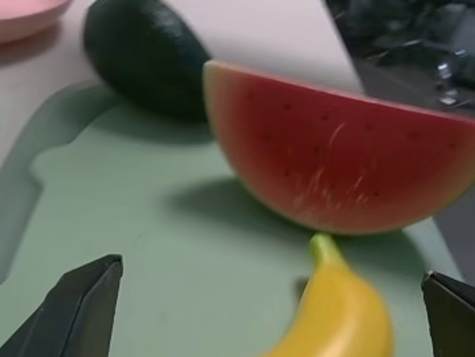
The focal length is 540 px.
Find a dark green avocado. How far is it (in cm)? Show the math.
Location: (144, 52)
Edges: (129, 100), (173, 11)
Size in pixels = √((173 - 129)² + (100 - 11)²) = 99 px
Real size ≈ 5.4 cm
Depth = focal length × real size / size in pixels = 540 × 5.4 / 99 = 29.5 cm
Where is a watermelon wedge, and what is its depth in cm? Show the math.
Location: (341, 163)
Edges: (215, 133), (465, 190)
Size in pixels = √((465 - 215)² + (190 - 133)²) = 256 px
Real size ≈ 11.3 cm
Depth = focal length × real size / size in pixels = 540 × 11.3 / 256 = 23.8 cm
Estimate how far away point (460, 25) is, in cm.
270.0
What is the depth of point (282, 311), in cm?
22.2
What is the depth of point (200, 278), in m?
0.226
